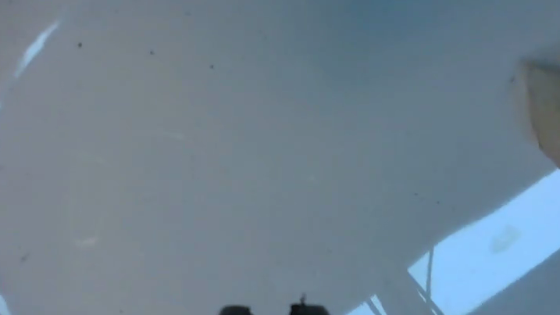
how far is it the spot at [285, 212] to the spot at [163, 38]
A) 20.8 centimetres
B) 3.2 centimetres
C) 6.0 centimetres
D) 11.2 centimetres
C) 6.0 centimetres
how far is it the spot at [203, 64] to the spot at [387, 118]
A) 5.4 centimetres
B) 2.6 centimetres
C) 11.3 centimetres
A) 5.4 centimetres
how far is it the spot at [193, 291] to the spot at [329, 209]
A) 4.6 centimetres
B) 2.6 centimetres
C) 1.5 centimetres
A) 4.6 centimetres
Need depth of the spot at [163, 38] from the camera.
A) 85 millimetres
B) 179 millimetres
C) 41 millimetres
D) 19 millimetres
B) 179 millimetres
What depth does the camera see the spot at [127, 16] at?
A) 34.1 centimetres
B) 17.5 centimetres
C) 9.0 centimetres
B) 17.5 centimetres
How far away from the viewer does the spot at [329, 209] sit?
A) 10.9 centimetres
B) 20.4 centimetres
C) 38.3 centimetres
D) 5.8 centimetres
B) 20.4 centimetres
